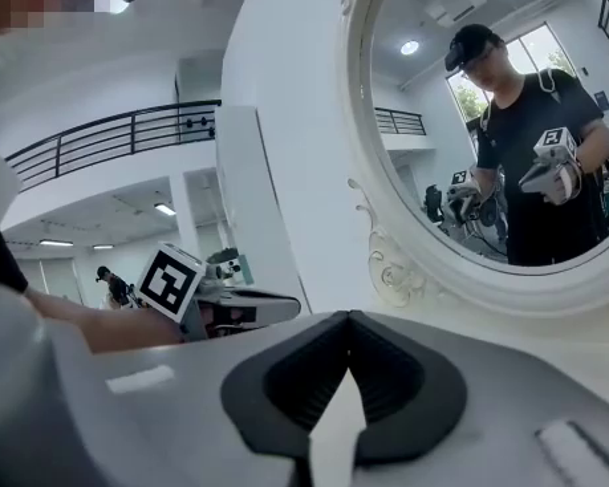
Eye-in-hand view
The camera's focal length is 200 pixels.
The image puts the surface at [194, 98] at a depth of 319.3 cm.
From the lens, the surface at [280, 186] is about 103.8 cm away.
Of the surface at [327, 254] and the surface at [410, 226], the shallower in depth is the surface at [410, 226].
